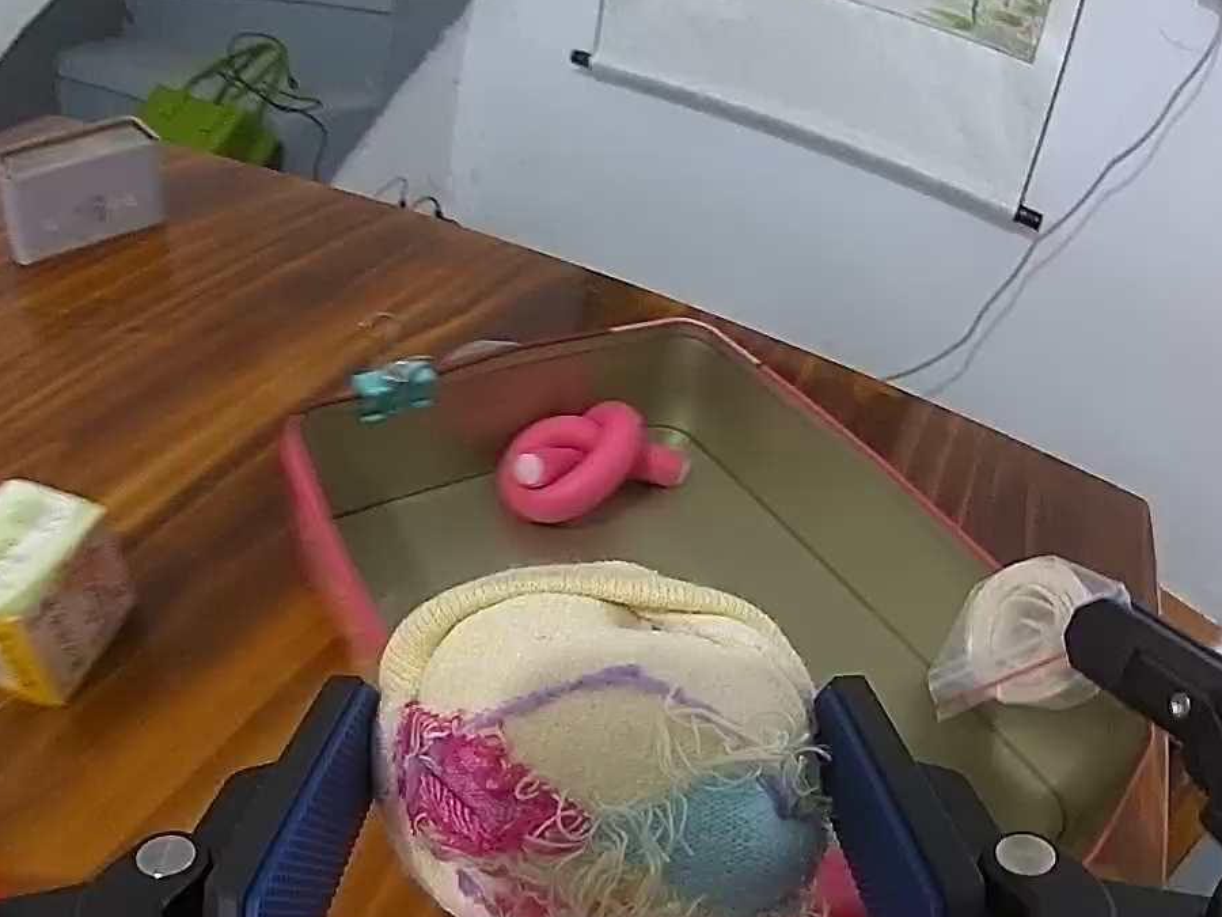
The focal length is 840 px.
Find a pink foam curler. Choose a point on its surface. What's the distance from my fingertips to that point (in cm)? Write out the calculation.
Where the fingertips would meet: at (593, 690), depth ≈ 13.1 cm
Pink foam curler: at (584, 462), depth ≈ 30.0 cm
Forward = object depth − fingertip depth = 30.0 − 13.1 = 16.9 cm
Right of the fingertips ≈ -0.4 cm
Down from the fingertips ≈ -3.8 cm
Distance = √(forward² + right² + down²) = √(16.9² + (-0.4)² + (-3.8)²) = 17.3 cm
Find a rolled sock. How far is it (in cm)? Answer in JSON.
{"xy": [598, 781], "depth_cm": 8.5}
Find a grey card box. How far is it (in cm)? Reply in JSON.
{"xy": [82, 190], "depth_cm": 42.5}
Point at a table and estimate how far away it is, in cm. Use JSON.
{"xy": [177, 333], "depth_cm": 38.6}
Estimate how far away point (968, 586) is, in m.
0.256
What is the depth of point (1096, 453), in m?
1.133
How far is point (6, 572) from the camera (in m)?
0.203
